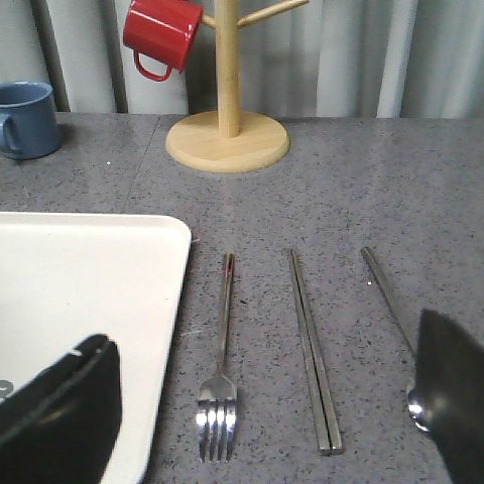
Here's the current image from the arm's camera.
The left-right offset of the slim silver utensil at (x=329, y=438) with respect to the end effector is 36 mm to the right.
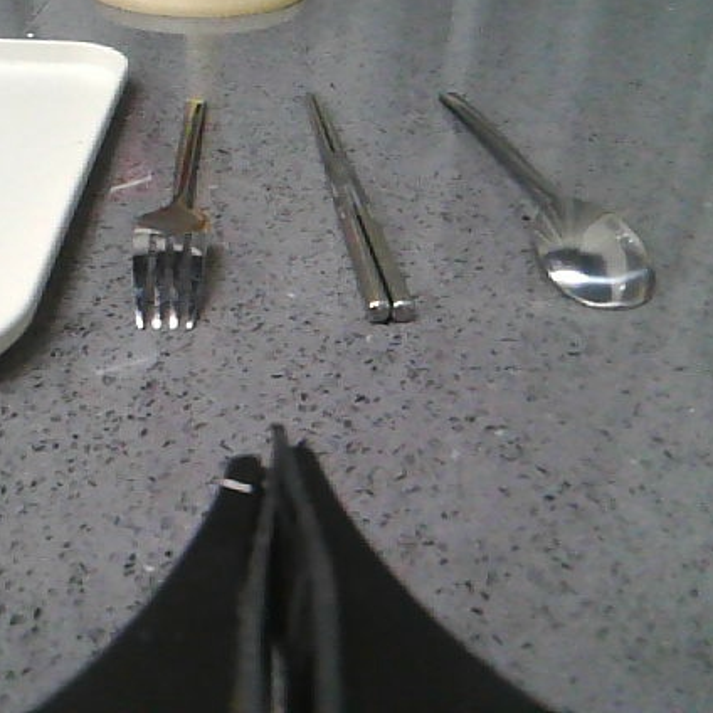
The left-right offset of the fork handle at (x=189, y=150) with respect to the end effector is 34 mm to the left.
